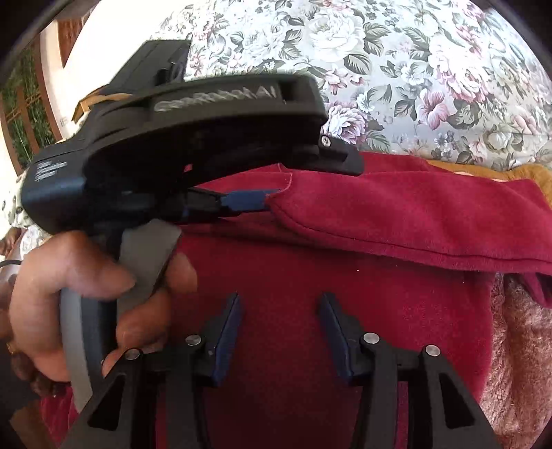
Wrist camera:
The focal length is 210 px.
> Which has the larger distance to the camera, the surface at column 417, row 124 or the surface at column 353, row 163?
the surface at column 417, row 124
> At what distance from the camera does the surface at column 383, row 197 appear?
around 134 millimetres
> What depth does the camera see the surface at column 266, row 368 at?
around 96 millimetres
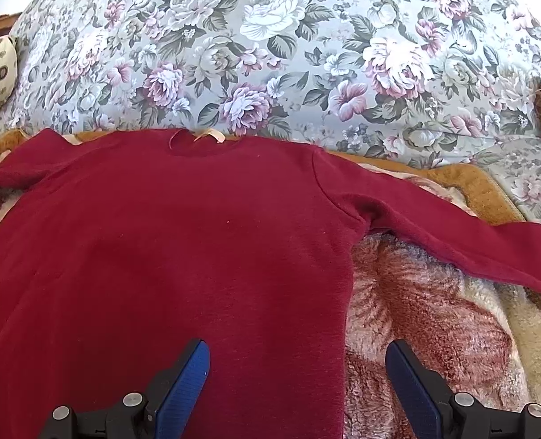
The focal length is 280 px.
> Which has the larger distance to the camera, the surface at column 317, row 231 or the surface at column 467, row 192?
the surface at column 467, row 192
> At what distance from the camera does the surface at column 254, row 296 appear?
around 149 millimetres
> What depth does the camera see the surface at column 203, row 55 at?
around 393 millimetres
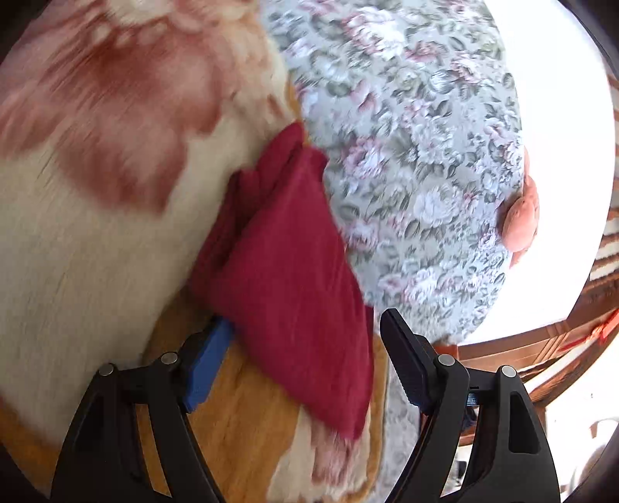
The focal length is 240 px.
> Which has the larger distance to the camera, the surface at column 141, row 83 or the surface at column 388, row 190?
the surface at column 388, row 190
> At what distance from the camera does the surface at column 382, row 161 appear?
around 396 millimetres
> What depth does the camera see the surface at column 263, row 127 at?
around 205 millimetres
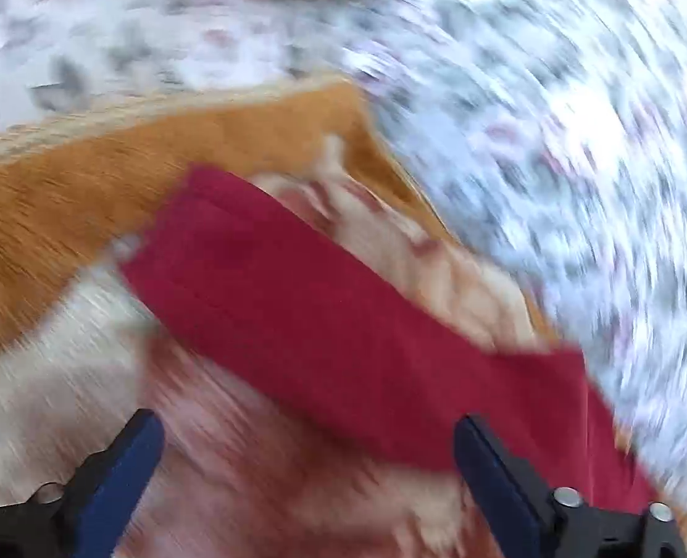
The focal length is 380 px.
> Which has the larger distance to the camera, the surface at column 437, row 24 or the surface at column 129, row 300?
the surface at column 437, row 24
> At what distance from the camera does the surface at column 63, row 402 appear?
around 99 millimetres
> What depth does the camera see the surface at column 407, row 457 at?
around 163 millimetres
